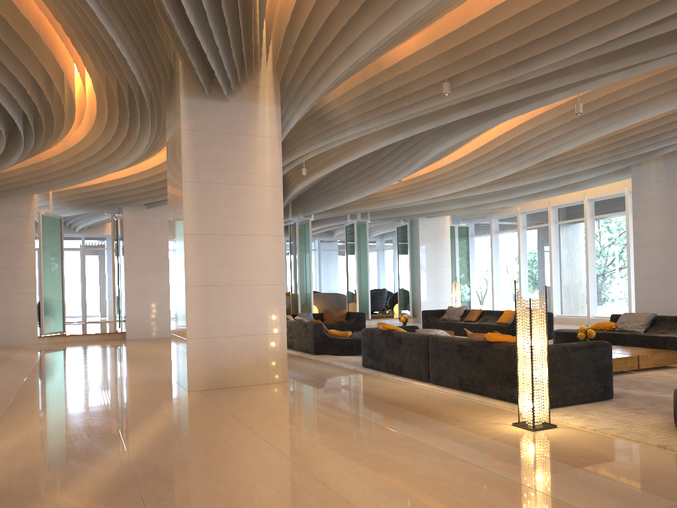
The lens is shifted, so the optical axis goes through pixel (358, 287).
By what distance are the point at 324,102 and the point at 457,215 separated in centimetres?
1260

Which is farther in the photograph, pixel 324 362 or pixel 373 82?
pixel 324 362

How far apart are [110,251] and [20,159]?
41.9 feet

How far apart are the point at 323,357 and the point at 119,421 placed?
16.2 feet

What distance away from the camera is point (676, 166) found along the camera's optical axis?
11.2m

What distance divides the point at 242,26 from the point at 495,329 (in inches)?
333

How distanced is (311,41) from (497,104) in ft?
9.12

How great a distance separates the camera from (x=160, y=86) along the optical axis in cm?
770

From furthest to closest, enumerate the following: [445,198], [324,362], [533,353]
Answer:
[445,198] > [324,362] > [533,353]

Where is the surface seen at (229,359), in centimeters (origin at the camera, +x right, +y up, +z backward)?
(-158, -88, -719)

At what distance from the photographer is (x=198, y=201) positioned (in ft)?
23.1

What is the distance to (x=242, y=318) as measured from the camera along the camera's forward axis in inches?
286

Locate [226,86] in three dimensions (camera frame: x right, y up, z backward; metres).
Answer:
(-1.59, 2.42, -7.03)

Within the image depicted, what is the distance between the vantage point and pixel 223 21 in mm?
6287

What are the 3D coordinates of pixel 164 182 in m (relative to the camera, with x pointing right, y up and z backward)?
(-4.47, 2.42, -13.52)

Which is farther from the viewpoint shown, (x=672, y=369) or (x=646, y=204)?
(x=646, y=204)

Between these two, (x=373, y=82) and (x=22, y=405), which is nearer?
(x=22, y=405)

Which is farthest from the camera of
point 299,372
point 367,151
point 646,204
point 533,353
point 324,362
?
point 646,204

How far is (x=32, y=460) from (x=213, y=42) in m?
4.40

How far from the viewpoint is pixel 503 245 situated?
1982cm

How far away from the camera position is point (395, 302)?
78.1 feet

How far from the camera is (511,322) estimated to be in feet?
41.4

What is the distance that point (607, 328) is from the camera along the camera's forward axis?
1019 centimetres
